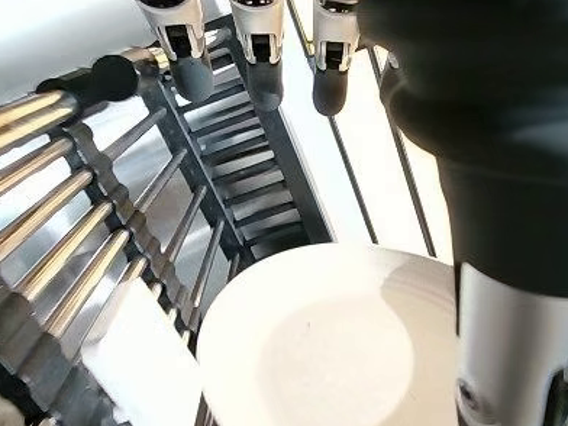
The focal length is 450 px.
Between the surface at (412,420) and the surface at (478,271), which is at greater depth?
the surface at (412,420)

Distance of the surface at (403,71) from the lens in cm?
6.2cm

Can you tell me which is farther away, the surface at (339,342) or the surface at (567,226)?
the surface at (339,342)

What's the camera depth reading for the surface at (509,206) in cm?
5.9cm

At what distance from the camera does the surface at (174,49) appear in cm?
16.9cm

